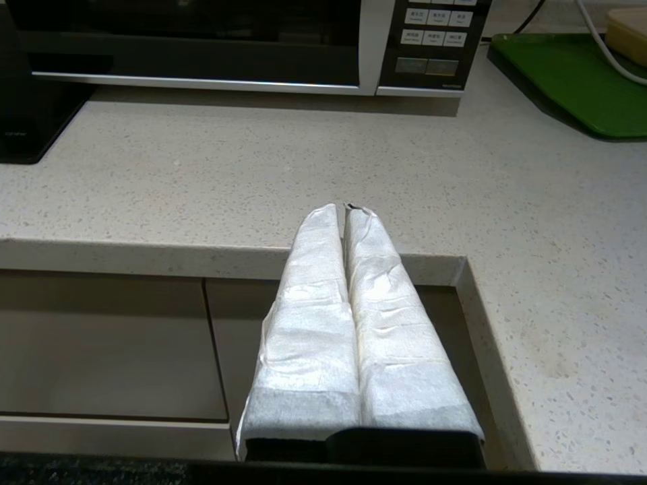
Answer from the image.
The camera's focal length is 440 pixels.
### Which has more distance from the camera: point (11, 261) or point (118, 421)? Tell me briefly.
Looks like point (118, 421).

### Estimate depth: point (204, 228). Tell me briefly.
About 352 mm from the camera.

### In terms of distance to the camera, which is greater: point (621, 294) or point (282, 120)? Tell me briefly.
Probably point (282, 120).

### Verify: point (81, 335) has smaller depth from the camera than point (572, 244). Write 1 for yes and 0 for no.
0

